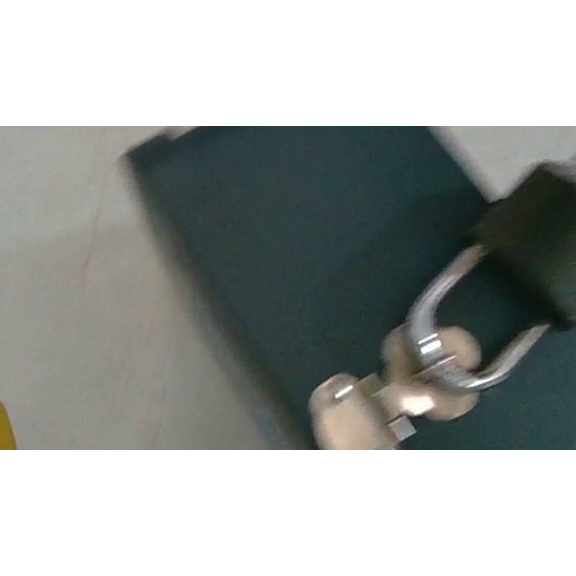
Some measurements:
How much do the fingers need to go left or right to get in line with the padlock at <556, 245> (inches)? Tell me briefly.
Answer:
For the padlock at <556, 245>: 2.3 inches right.
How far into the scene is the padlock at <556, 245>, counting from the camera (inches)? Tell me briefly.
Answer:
Maybe 5.0 inches.
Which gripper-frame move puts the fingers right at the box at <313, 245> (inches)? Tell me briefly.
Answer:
Travel 0.2 inches right, 0.3 inches up and 2.0 inches forward.
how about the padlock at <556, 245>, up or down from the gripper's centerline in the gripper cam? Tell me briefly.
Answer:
Up, in its own frame.
